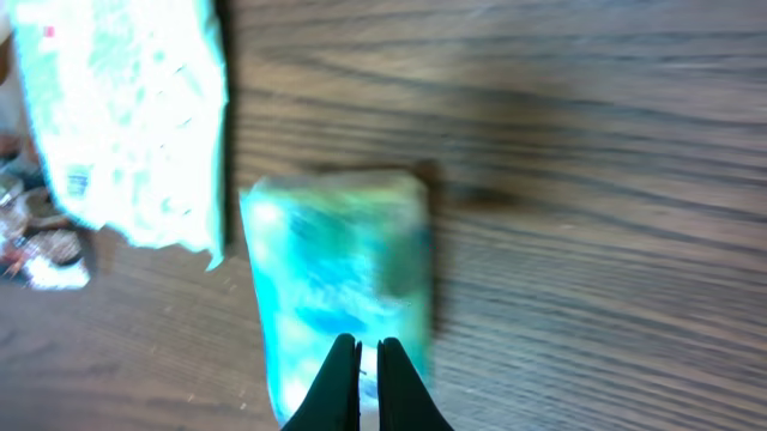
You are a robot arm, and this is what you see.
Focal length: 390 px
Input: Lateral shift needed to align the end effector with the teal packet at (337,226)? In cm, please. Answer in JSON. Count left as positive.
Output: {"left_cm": 1.3}
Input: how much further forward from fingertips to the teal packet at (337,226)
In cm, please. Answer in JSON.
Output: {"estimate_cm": 3.6}
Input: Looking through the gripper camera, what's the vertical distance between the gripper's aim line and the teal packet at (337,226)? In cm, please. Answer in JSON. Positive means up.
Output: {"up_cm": 1.7}
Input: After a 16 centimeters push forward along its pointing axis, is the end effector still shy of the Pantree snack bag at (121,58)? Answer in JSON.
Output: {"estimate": false}
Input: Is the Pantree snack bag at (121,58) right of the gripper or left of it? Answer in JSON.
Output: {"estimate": "left"}
